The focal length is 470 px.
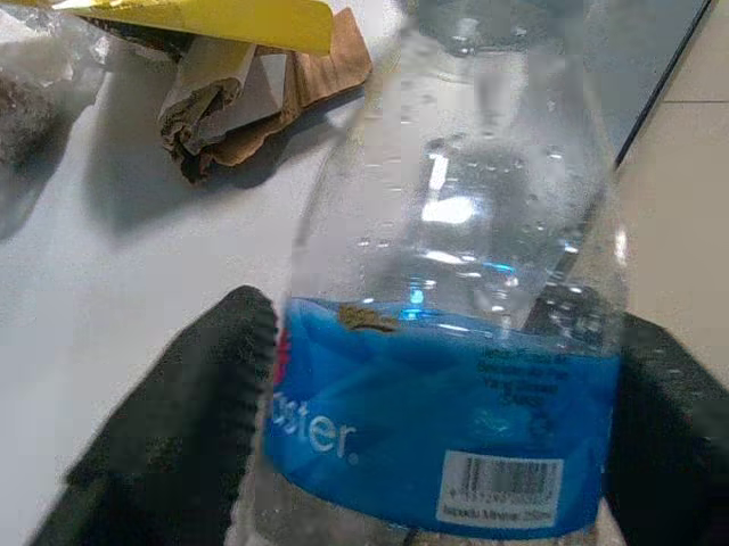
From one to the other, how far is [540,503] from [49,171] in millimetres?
216

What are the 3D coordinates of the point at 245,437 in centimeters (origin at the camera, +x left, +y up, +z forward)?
(2.0, -2.8, 7.6)

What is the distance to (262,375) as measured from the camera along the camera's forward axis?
8.3cm

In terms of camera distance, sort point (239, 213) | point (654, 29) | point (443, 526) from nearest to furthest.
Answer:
1. point (443, 526)
2. point (654, 29)
3. point (239, 213)

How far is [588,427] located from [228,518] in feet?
0.185

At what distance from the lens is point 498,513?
0.062 m

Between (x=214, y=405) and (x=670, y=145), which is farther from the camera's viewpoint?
(x=670, y=145)

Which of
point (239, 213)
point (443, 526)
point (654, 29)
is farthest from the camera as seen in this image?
point (239, 213)

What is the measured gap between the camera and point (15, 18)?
173 mm

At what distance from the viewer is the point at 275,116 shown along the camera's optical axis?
0.140 meters

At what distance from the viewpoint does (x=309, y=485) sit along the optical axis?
0.067 meters

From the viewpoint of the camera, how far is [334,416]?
6.6 cm

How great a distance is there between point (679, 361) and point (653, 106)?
0.062 metres

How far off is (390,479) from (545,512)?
0.023m

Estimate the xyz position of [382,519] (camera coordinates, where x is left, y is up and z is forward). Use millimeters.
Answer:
(-2, -35, 64)

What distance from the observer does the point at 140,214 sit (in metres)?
0.157

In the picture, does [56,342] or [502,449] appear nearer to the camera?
[502,449]

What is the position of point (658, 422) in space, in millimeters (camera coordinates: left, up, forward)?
(-42, -22, 65)

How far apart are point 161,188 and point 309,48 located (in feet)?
0.262

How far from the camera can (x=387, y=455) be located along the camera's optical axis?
0.063 meters

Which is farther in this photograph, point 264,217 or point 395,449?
point 264,217

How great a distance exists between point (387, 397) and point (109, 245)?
133mm

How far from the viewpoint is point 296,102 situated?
14.2 centimetres
